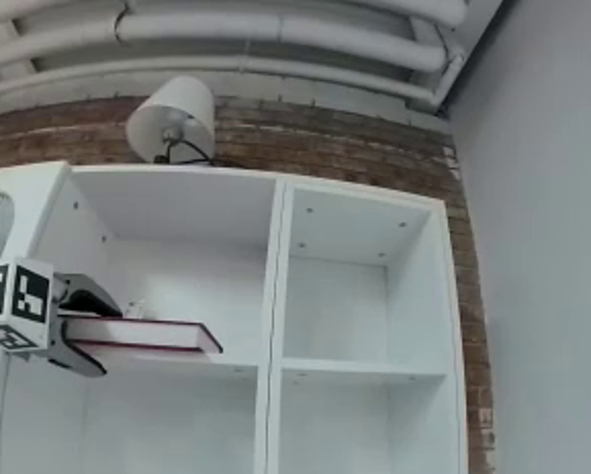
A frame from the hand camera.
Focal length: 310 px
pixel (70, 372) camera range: 20 in
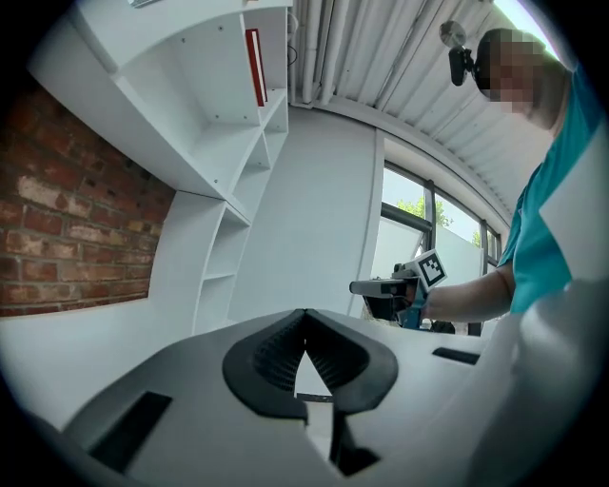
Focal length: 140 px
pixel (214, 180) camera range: 16 in
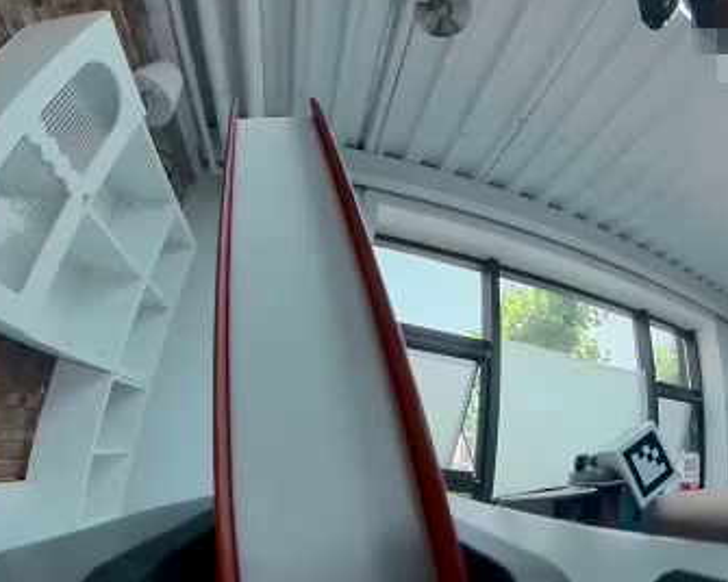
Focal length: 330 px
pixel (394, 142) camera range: 81 in
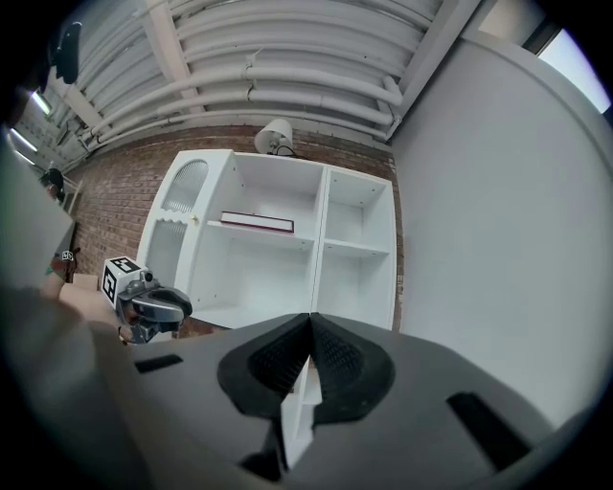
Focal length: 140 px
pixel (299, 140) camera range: 38 in
